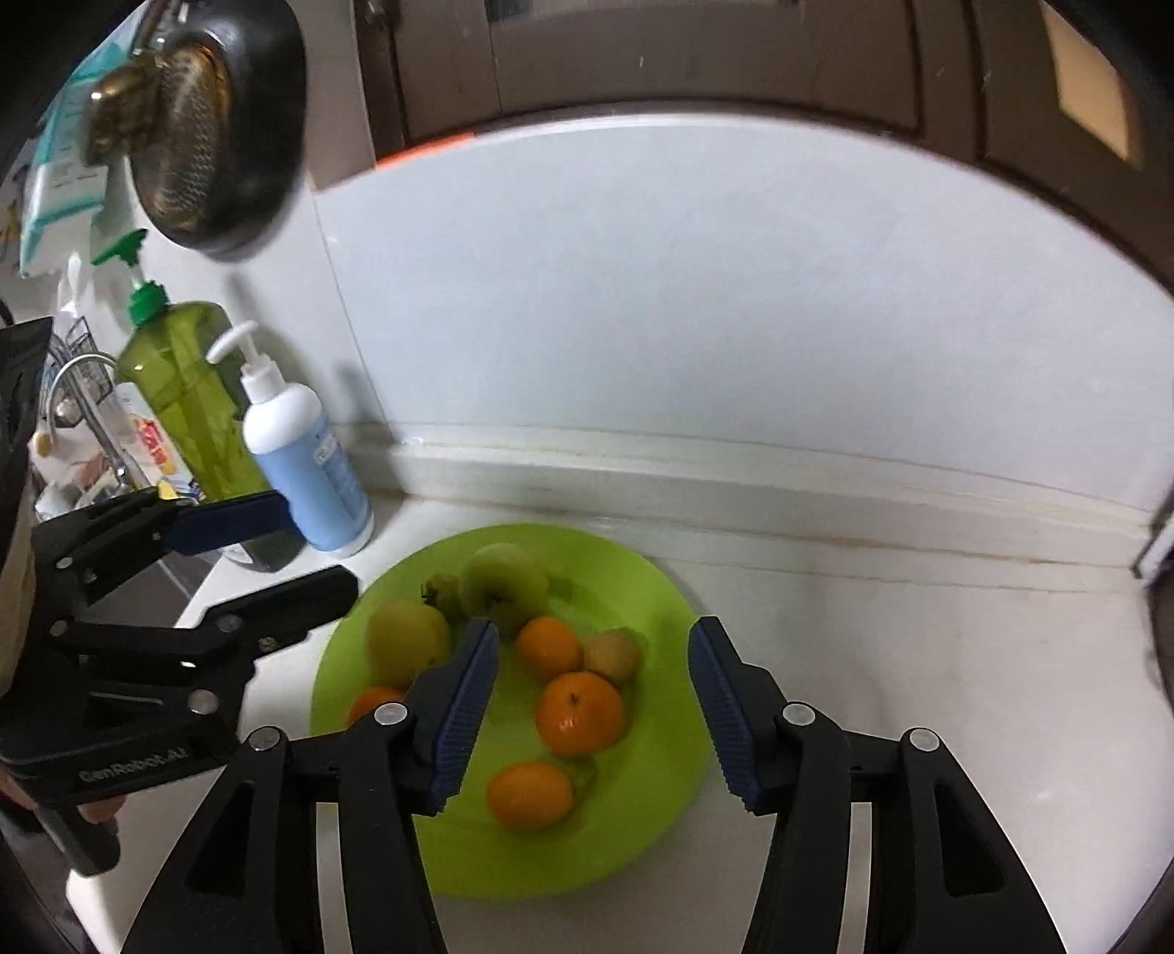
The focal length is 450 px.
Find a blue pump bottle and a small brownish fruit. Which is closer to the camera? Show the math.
Blue pump bottle: pixel (308, 461), depth ≈ 24.9 cm
Small brownish fruit: pixel (613, 657), depth ≈ 20.7 cm
Comparison: 20.7 < 24.9
Closer: small brownish fruit
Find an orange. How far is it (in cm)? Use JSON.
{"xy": [529, 795], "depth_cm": 15.8}
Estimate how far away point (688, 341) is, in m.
0.228
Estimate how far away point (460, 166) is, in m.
0.180
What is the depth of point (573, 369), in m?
0.258
